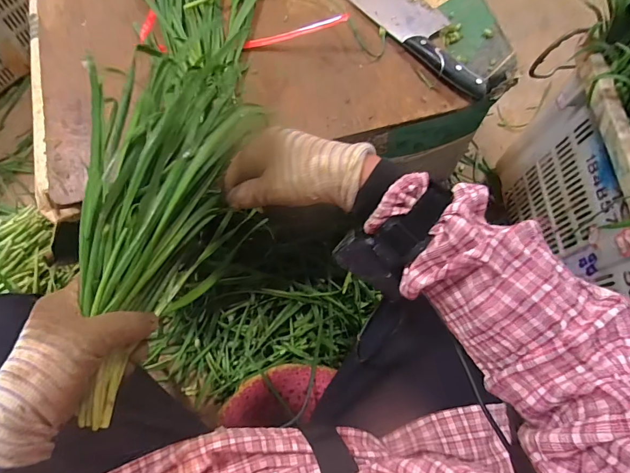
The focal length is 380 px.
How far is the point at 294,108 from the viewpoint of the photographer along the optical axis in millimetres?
474

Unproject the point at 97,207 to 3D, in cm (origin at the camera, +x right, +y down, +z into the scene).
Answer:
(-17.5, -2.3, 29.7)

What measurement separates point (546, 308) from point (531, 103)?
2.895 ft

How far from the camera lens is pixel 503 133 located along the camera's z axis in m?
0.93

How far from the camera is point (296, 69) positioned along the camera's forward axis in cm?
49.0

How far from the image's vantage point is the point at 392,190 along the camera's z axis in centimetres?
28.4

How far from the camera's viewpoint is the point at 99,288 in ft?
0.97

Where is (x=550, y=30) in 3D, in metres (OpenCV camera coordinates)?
(0.614, -0.541, 1.039)

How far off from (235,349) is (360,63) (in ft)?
1.68

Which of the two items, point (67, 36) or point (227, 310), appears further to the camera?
point (227, 310)

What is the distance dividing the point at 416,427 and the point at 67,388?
319 mm

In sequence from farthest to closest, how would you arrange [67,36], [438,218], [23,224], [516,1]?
[516,1] > [23,224] > [67,36] > [438,218]

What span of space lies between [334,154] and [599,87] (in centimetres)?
47.7

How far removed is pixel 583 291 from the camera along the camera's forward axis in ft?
0.89

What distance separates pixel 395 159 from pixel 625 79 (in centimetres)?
30.5

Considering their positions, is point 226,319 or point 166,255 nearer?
point 166,255

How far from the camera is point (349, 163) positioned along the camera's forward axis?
295 mm

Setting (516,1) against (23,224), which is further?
(516,1)

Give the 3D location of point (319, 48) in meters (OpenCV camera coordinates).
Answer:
(0.004, -0.246, 0.498)

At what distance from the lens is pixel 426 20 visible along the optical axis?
1.696 feet

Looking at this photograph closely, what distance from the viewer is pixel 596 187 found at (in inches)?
23.46

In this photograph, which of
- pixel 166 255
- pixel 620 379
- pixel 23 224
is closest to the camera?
pixel 620 379

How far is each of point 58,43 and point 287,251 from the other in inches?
18.22
